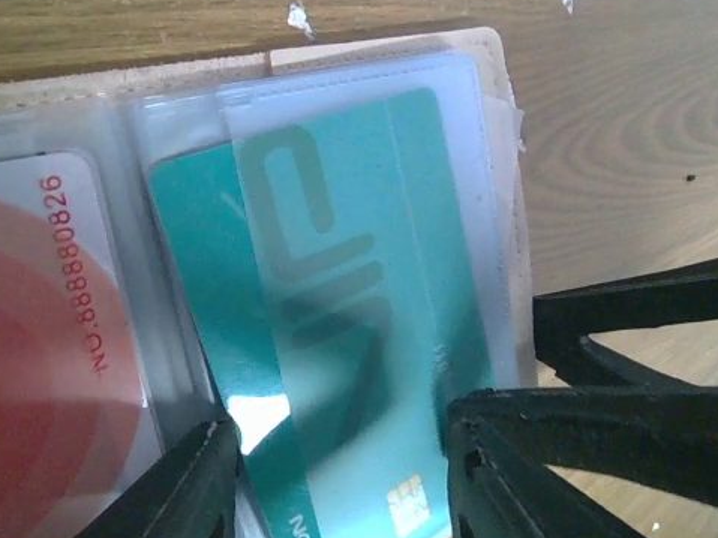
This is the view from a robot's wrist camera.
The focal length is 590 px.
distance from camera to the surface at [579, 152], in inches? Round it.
6 inches
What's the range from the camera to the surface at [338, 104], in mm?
99 millimetres
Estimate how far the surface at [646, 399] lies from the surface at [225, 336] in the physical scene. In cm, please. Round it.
7 centimetres
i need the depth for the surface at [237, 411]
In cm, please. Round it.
9 centimetres
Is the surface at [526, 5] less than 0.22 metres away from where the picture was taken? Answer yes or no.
yes
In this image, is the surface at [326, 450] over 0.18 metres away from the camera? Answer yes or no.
no
